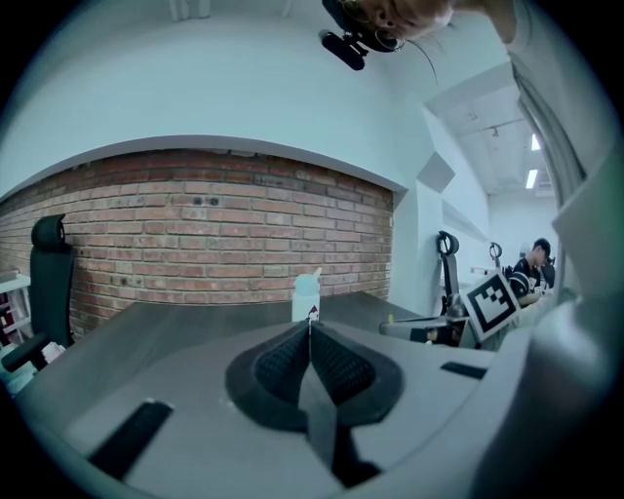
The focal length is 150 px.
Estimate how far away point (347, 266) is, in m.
0.80
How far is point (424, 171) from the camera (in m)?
0.71
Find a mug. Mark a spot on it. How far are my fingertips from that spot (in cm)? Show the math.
Where the fingertips would meet: at (321, 316), depth ≈ 11.0 cm
Mug: at (306, 301), depth ≈ 40.5 cm
Forward = object depth − fingertip depth = 40.5 − 11.0 = 29.5 cm
Right of the fingertips ≈ -2.0 cm
Down from the fingertips ≈ 9.7 cm
Distance = √(forward² + right² + down²) = √(29.5² + (-2.0)² + 9.7²) = 31.1 cm
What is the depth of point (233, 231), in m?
0.57
